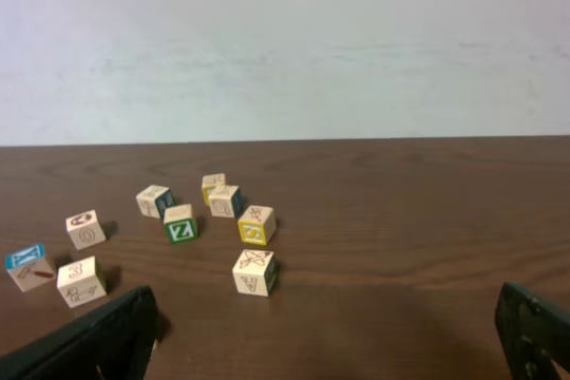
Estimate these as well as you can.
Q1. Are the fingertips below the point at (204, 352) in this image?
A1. no

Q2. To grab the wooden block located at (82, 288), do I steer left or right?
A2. left

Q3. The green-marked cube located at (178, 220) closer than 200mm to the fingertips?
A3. no

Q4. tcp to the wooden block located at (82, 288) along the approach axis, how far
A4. 168mm

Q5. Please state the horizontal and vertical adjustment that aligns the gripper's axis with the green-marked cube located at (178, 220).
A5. left: 154mm, down: 113mm

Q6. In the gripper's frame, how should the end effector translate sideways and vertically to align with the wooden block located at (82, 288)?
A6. left: 216mm, down: 139mm

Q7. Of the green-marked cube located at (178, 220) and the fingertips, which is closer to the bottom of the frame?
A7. the fingertips

